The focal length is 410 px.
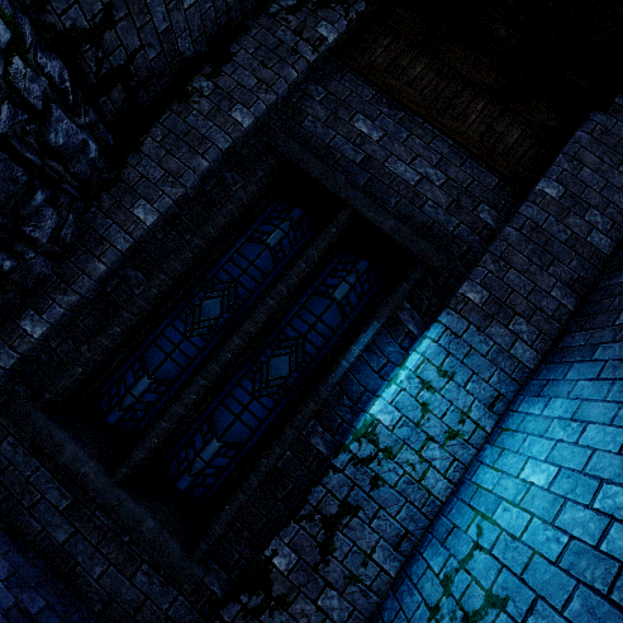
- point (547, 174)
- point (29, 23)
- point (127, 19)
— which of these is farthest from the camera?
point (547, 174)

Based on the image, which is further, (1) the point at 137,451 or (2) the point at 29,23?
(1) the point at 137,451

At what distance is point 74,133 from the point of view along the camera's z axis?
3.36 meters

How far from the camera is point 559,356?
402 centimetres

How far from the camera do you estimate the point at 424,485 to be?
378cm

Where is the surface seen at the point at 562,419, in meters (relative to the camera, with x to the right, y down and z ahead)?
(1.96, 0.84, 3.35)

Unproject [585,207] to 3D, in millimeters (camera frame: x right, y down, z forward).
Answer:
(2886, -1117, 4342)

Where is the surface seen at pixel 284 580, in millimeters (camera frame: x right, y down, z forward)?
(-239, 2233, 3571)

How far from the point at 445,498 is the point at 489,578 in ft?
2.86

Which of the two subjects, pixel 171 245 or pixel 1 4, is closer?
pixel 1 4

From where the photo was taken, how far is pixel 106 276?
4.03 m

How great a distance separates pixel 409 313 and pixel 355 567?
7.69 ft

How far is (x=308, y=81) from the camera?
4682 mm

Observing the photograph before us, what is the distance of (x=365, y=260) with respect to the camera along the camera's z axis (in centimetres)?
475

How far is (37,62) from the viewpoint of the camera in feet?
9.35

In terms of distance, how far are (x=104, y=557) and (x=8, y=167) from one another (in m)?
3.44

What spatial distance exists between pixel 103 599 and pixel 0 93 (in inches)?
165

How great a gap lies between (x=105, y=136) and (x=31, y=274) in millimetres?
1568

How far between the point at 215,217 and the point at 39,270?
1.73 metres

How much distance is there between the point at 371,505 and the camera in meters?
3.72

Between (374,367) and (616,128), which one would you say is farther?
(616,128)

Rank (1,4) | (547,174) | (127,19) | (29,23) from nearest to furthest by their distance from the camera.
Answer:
(1,4), (29,23), (127,19), (547,174)

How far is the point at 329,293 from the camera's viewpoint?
465cm
